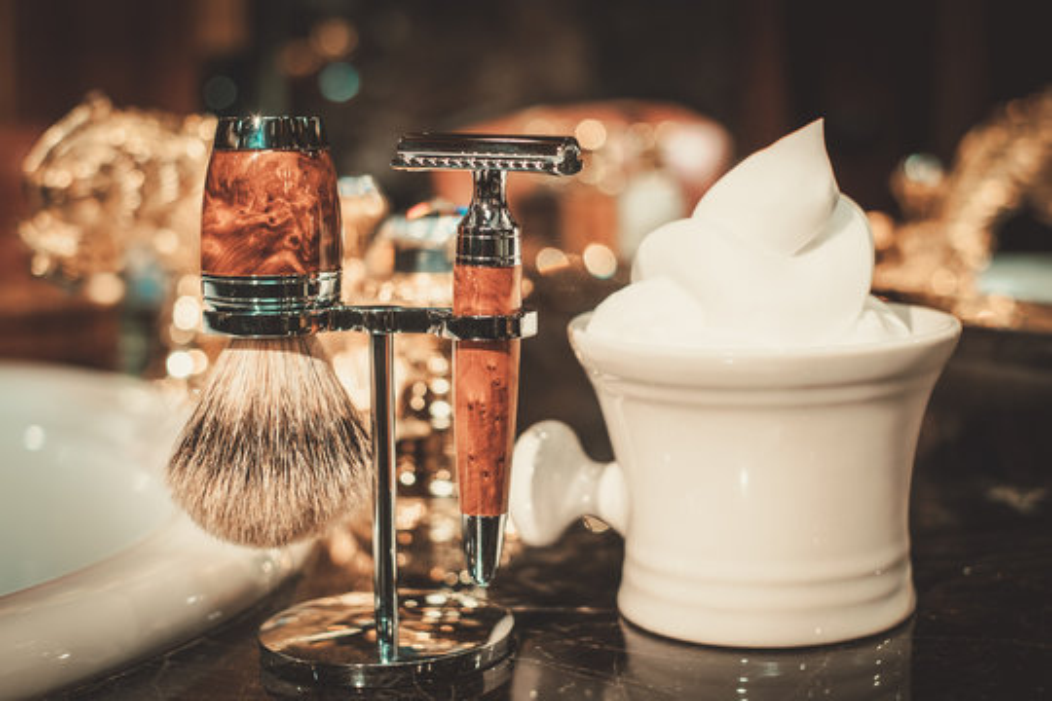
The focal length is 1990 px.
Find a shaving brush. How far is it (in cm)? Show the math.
Position in the image: (277, 367)
Opposite edges: (269, 117), (269, 546)
Span in the image = 546 - 117 = 429 px
Actual span ≈ 10.1 cm
Depth = focal length · actual span / span in the image = 1990 · 10.1 / 429 = 46.9 cm
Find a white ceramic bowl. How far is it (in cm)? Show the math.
Position in the image: (749, 481)
Opposite edges: (511, 497), (908, 474)
Span in the image = √((908 - 511)² + (497 - 474)²) = 398 px
Actual span ≈ 9.8 cm
Depth = focal length · actual span / span in the image = 1990 · 9.8 / 398 = 49.0 cm
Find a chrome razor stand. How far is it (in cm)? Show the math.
Position in the image: (386, 614)
Opposite edges: (386, 310), (390, 688)
Span in the image = √((390 - 386)² + (688 - 310)²) = 378 px
Actual span ≈ 9.3 cm
Depth = focal length · actual span / span in the image = 1990 · 9.3 / 378 = 49.0 cm
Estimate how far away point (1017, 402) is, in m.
0.682
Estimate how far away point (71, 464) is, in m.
0.726
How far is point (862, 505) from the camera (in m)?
0.493
